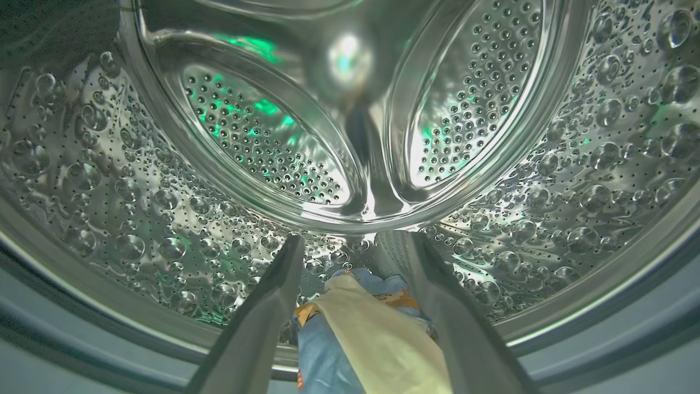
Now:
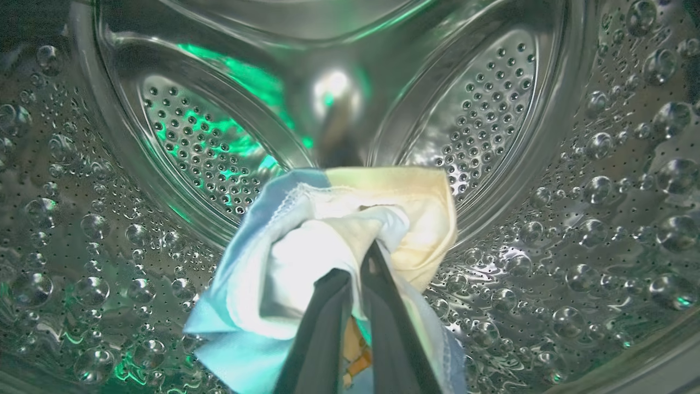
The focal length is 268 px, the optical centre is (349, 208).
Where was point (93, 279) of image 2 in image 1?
[171, 239]
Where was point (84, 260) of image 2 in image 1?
[163, 225]
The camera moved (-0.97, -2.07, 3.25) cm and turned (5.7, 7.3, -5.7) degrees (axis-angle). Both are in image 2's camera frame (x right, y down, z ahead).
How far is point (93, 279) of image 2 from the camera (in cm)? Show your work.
In image 1: (171, 239)
Lens distortion: too large to triangulate
Depth ≈ 21.2 cm
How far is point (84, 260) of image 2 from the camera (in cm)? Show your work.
In image 1: (163, 225)
Lens distortion: too large to triangulate
Depth ≈ 21.2 cm
